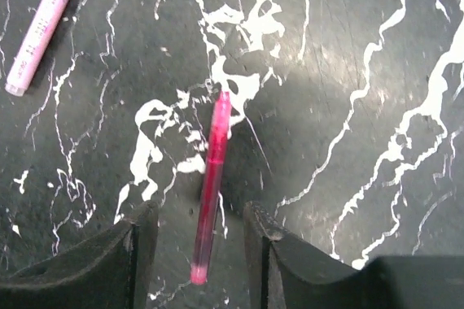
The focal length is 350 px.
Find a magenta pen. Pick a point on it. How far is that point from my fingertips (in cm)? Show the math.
Where the fingertips would meet: at (198, 208), depth ≈ 14.9 cm
Magenta pen: at (222, 106), depth ≈ 19.1 cm
Forward = object depth − fingertip depth = 19.1 − 14.9 = 4.2 cm
Right of the fingertips ≈ 1.1 cm
Down from the fingertips ≈ -5.0 cm
Total distance = √(forward² + right² + down²) = √(4.2² + 1.1² + (-5.0)²) = 6.6 cm
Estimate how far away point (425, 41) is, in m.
0.17
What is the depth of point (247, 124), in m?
0.20
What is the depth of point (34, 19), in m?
0.19
